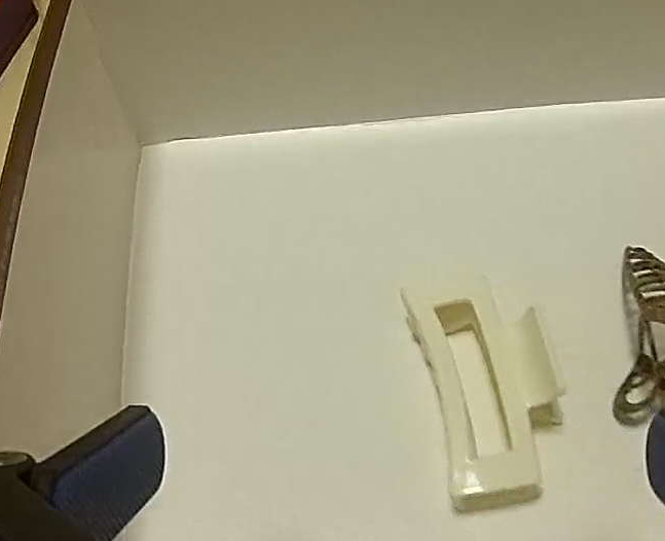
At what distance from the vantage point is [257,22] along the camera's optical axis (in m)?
0.308

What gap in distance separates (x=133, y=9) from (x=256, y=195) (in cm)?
10.2

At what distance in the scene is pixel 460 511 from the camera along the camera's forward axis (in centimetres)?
27.0

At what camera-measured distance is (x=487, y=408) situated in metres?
0.265

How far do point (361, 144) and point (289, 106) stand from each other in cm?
3.8

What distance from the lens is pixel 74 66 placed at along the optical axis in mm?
278

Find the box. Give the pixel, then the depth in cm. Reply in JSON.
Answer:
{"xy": [9, 231], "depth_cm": 21.5}

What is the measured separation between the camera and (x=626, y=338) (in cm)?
29.7

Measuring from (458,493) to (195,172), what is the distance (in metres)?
0.196

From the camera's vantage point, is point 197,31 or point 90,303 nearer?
point 90,303

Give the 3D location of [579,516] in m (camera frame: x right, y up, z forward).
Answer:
(0.090, -0.093, 0.265)

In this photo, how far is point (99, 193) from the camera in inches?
11.87

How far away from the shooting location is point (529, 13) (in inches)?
12.18

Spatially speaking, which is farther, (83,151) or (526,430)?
(83,151)

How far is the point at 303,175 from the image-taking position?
0.354 metres

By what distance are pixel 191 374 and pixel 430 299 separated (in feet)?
0.334

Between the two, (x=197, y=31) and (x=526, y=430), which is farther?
(x=197, y=31)

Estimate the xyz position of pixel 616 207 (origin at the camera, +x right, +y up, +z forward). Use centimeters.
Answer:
(12.8, 2.8, 32.9)
